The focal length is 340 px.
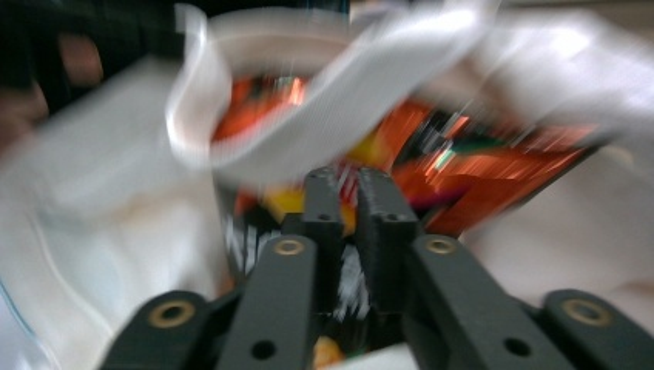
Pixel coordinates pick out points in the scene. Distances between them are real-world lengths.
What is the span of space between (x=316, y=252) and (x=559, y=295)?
4.8 cm

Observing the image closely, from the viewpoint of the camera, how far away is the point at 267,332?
5.1 centimetres

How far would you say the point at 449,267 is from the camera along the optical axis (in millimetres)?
65

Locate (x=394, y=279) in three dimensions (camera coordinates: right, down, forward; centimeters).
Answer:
(1.6, 2.2, 7.9)

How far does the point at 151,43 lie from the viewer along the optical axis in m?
0.15

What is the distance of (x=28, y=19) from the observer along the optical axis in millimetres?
139

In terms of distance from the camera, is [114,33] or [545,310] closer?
[545,310]

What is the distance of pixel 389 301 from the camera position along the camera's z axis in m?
0.08

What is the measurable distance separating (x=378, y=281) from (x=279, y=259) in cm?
2.6

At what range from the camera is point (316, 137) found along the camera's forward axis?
120 millimetres

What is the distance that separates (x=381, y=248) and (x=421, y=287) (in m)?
0.01

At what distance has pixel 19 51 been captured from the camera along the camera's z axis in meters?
0.15

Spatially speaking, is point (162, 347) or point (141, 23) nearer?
point (162, 347)

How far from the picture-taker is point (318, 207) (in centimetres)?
8.4

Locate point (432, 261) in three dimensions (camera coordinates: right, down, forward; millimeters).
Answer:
(21, 15, 67)

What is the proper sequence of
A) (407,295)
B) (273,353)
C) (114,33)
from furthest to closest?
(114,33) → (407,295) → (273,353)

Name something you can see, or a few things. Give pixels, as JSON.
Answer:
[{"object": "snack packet", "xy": [494, 168]}, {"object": "white handle strap", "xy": [347, 108]}]

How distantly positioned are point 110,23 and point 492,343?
6.96 inches
